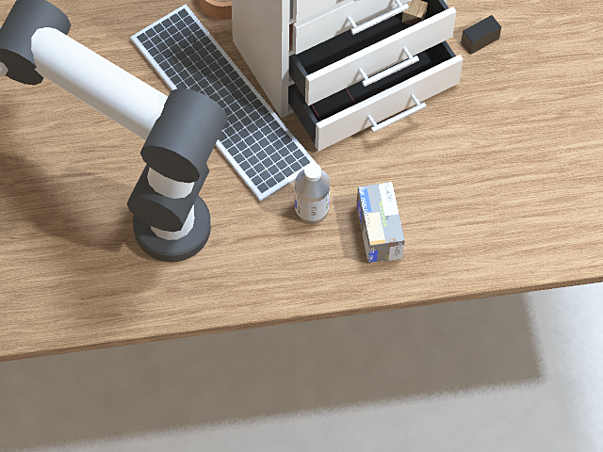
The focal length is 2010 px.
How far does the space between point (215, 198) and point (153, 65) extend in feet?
0.999

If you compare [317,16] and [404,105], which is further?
[404,105]

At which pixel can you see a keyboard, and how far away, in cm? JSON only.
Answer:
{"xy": [221, 80], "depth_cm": 383.4}

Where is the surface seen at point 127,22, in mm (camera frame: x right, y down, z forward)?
(-338, -396, 3909)

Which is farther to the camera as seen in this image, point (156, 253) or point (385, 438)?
point (385, 438)

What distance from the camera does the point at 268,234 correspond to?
371.1cm

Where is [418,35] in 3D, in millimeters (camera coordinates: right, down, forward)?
(214, -349, 3680)

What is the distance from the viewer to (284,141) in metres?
3.778

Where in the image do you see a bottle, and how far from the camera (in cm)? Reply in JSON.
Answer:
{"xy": [312, 195], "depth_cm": 362.1}

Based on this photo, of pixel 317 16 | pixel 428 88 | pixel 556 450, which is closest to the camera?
pixel 317 16

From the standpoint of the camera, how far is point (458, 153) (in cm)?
379.0

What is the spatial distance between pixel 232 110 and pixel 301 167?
0.584 feet

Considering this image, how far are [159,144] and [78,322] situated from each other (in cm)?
48.2

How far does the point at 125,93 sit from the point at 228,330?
511 millimetres

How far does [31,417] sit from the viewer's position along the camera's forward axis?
4.474m

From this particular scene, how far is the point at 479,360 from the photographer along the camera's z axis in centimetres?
454.9

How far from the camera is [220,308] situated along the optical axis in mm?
3644

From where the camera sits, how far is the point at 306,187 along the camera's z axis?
3616 mm

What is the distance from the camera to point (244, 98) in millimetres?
3818
